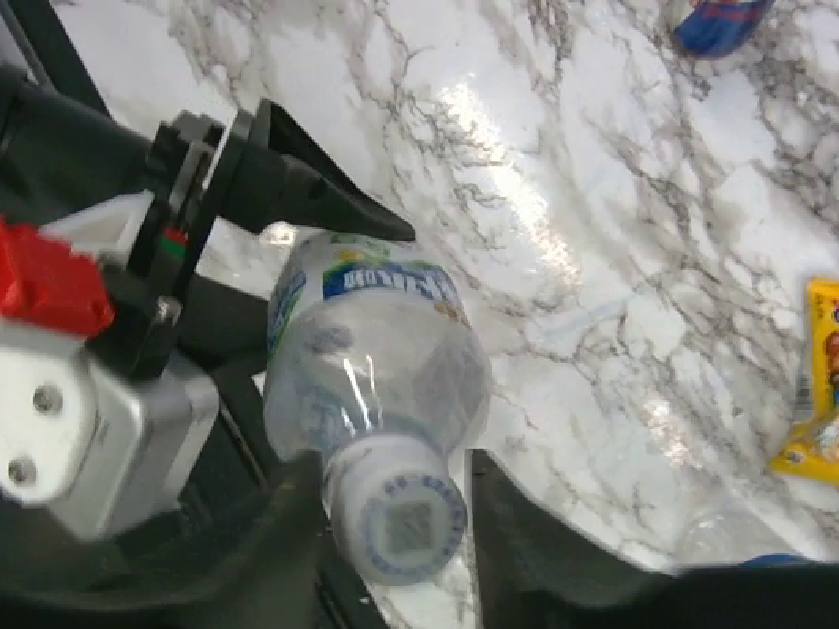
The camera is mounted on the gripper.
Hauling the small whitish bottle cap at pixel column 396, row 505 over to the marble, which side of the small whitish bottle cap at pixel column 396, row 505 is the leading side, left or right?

right

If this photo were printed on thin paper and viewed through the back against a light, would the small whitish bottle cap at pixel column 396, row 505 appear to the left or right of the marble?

right

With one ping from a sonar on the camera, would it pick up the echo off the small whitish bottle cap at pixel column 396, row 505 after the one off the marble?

no

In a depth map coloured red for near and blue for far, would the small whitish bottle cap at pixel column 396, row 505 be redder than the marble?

yes

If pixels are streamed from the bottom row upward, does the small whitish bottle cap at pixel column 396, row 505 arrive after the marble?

no

